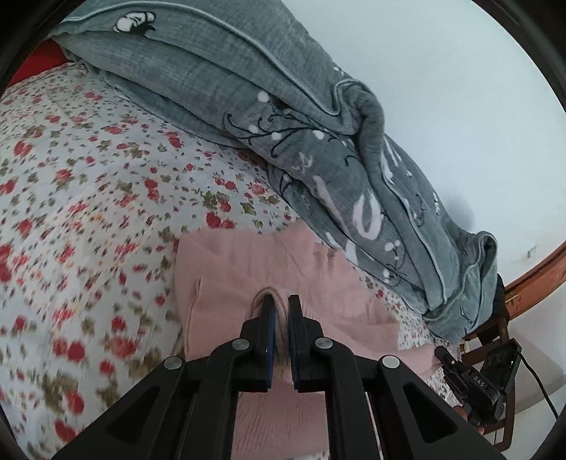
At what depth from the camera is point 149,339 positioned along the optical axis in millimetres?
148

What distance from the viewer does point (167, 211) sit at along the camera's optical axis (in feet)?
0.722

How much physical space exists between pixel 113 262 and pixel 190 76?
0.254 meters

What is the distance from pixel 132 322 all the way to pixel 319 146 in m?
0.318

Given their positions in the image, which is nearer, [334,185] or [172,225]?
[172,225]

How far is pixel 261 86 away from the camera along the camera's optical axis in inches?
9.56

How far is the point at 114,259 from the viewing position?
157 mm

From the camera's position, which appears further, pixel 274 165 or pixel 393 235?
pixel 393 235

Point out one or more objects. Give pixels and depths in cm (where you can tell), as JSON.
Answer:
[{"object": "flowered bedsheet", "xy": [88, 176]}, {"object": "wall", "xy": [460, 105]}, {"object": "crumpled grey blanket", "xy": [283, 117], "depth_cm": 28.1}, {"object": "pink knitted garment", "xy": [255, 268], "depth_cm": 25.5}]

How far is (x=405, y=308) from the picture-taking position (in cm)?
49.2

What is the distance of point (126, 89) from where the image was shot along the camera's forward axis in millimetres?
225

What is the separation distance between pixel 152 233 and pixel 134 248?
27 mm

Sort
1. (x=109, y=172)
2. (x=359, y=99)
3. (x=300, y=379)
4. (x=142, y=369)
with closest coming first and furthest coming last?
(x=300, y=379), (x=142, y=369), (x=109, y=172), (x=359, y=99)

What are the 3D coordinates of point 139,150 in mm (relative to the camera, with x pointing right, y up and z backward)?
(-185, 127, -226)

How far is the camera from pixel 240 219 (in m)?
0.294

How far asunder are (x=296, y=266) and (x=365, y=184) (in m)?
0.185

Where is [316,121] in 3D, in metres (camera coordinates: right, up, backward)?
(0.058, 0.196, -0.301)

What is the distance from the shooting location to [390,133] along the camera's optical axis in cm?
53.3
